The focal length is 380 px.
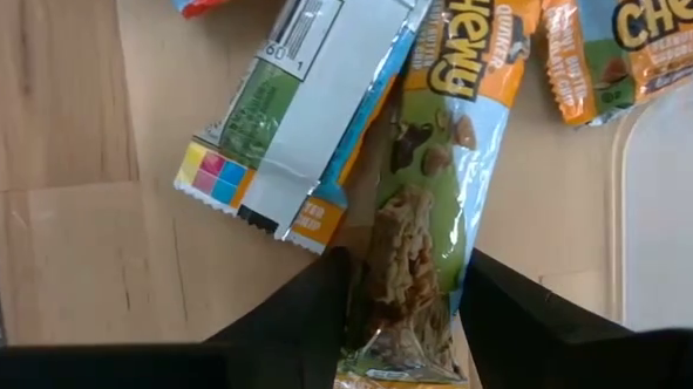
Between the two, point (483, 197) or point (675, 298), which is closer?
point (483, 197)

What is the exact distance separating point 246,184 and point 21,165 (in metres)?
0.067

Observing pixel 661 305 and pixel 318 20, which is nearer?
pixel 318 20

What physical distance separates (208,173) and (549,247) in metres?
0.103

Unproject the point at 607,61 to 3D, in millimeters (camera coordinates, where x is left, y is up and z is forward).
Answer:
(-73, 37, 103)

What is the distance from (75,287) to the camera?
0.113 metres

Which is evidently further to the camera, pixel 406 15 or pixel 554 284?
pixel 554 284

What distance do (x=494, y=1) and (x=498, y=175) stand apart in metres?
0.048

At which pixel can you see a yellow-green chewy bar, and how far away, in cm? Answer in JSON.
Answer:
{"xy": [434, 219], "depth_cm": 9.1}

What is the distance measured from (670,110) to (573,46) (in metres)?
0.041

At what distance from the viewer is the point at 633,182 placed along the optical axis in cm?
11.6

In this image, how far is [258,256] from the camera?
4.50 inches

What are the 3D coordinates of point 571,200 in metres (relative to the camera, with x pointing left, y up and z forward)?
(-0.071, -0.002, 0.116)

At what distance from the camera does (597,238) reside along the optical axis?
4.61 inches

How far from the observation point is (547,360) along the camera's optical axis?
5.9cm

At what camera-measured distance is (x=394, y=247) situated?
9.3 centimetres

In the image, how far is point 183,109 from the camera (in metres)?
0.110

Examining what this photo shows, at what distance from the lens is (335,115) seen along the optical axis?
9.6 cm
